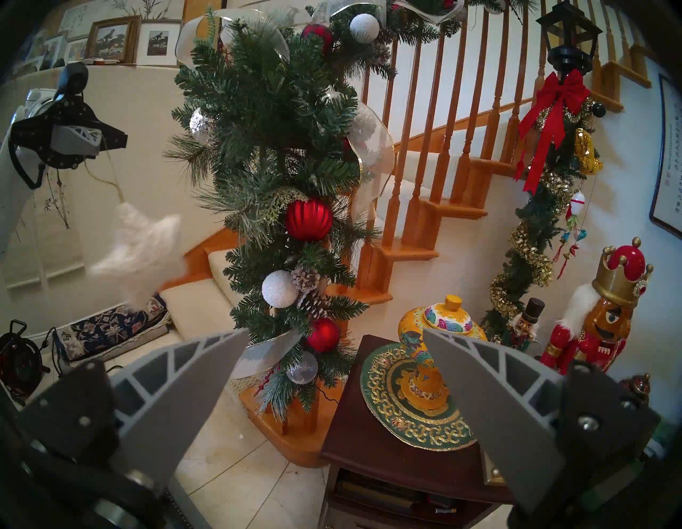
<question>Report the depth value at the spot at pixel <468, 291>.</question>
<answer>Looks like 1093 millimeters.</answer>
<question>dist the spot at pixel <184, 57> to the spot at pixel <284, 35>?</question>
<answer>That's roughly 201 millimeters.</answer>
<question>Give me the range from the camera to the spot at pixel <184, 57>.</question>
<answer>405 millimeters, roughly.</answer>
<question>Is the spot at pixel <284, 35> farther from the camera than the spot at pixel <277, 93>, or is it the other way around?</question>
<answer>the spot at pixel <284, 35></answer>
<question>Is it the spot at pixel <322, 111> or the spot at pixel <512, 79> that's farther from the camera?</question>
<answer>It would be the spot at pixel <512, 79>.</answer>
